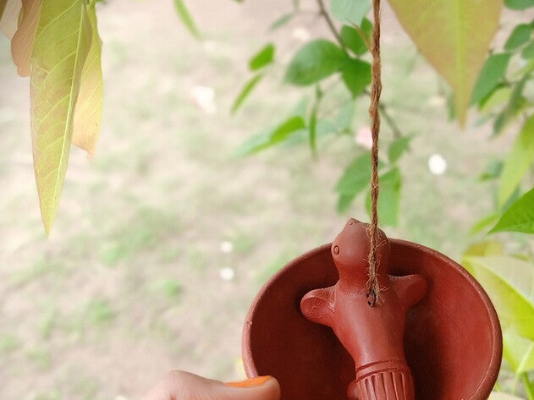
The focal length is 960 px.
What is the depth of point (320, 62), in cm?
41.3
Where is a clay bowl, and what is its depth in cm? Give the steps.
Pixel: (329, 369)
Edge pixels: (245, 361), (499, 353)
Span in pixels = sqrt((499 - 245)^2 + (361 - 353)^2) = 254 px
Real span ≈ 8.9 cm
Distance from the camera = focal length * real span / span in pixels = 960 * 8.9 / 254 = 33.6 cm
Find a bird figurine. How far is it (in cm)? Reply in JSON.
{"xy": [370, 326], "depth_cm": 32.2}
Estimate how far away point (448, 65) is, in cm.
19.4
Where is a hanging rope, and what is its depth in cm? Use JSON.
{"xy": [373, 152], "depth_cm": 28.3}
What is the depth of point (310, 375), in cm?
35.1
